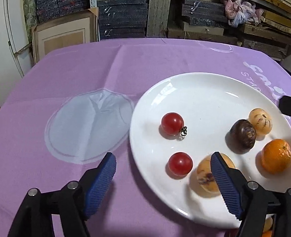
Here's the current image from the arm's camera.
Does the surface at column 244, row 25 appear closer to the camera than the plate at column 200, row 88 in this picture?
no

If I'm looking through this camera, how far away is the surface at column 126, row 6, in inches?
36.8 in

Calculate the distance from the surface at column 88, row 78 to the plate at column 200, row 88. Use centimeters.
24.8 cm

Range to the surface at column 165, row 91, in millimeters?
243 mm

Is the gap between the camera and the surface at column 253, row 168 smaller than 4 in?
no

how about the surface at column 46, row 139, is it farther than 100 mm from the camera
yes

